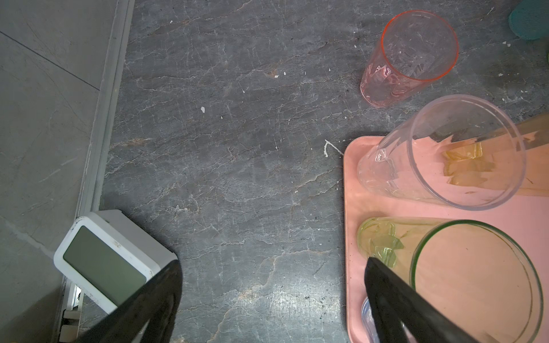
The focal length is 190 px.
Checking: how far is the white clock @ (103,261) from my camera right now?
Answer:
about 23.8cm
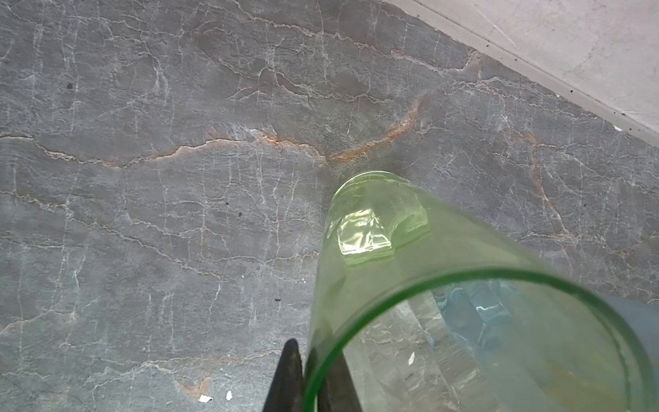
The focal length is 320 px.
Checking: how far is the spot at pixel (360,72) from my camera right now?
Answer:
about 21.9cm
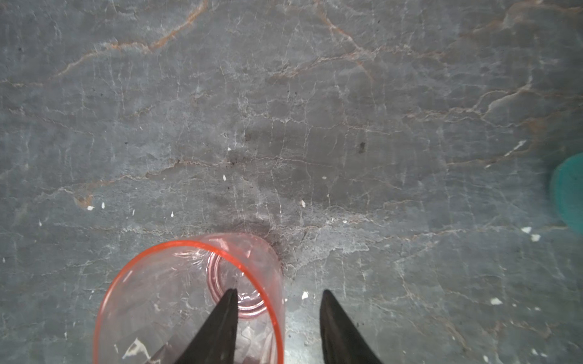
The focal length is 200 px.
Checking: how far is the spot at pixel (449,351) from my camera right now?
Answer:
about 14.9cm
